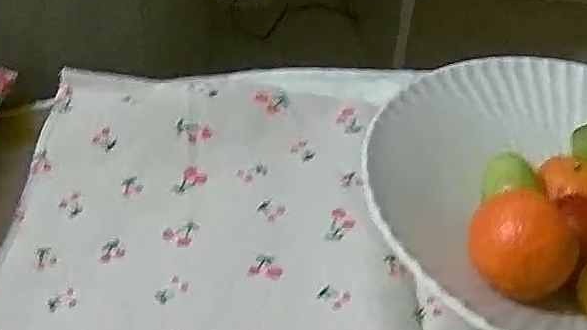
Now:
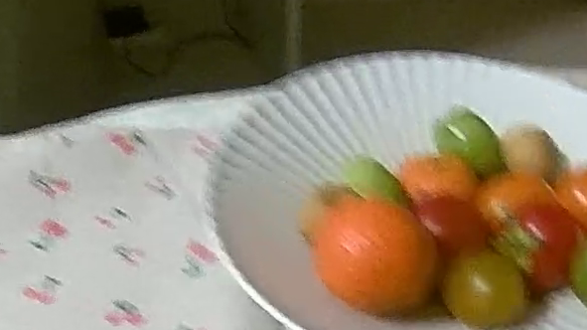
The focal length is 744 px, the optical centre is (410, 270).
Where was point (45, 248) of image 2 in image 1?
[184, 193]
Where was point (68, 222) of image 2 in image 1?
[208, 170]
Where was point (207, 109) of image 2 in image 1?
[350, 82]
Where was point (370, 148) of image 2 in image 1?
[513, 142]
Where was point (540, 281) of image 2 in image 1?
out of view
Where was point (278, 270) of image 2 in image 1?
[431, 246]
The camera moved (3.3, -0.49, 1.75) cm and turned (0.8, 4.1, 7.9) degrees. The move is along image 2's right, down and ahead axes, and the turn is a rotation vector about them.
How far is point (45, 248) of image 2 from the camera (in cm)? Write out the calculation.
Same point in image 1: (184, 193)
Lens distortion: too large to triangulate
Depth by eye ≈ 30.5 cm
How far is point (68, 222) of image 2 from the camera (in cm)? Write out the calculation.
Same point in image 1: (208, 170)
Lens distortion: too large to triangulate
Depth by eye ≈ 31.8 cm
